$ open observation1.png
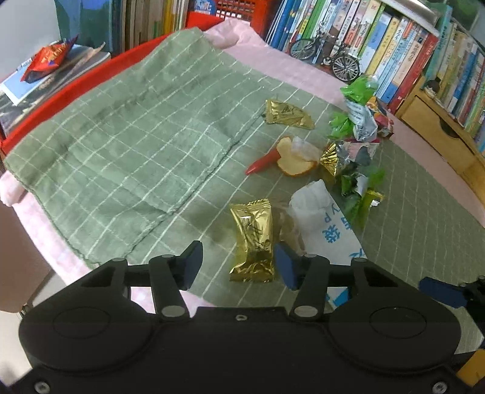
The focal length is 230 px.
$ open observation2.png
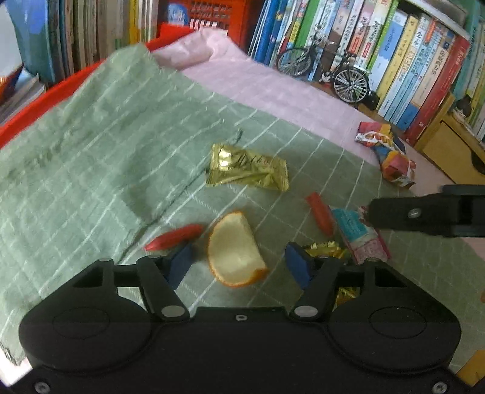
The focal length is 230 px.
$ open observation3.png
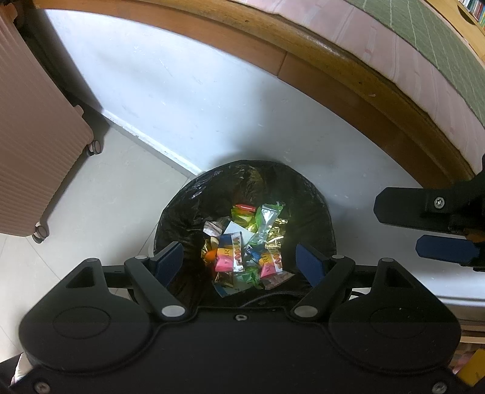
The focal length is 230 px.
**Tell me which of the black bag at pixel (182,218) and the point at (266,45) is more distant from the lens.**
the black bag at pixel (182,218)

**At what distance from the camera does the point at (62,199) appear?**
660 mm

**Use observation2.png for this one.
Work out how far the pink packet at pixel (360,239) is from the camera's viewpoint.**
145 mm

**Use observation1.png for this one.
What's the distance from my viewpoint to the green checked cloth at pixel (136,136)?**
249 mm

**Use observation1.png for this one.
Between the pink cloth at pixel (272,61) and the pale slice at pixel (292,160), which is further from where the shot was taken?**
the pink cloth

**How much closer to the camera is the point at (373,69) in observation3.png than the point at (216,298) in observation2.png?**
32 mm

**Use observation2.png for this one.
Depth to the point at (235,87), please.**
309 mm

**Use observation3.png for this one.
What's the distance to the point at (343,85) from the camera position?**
144 mm

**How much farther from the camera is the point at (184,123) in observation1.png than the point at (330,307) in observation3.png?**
206 mm

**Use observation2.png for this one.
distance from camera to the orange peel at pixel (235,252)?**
154 mm

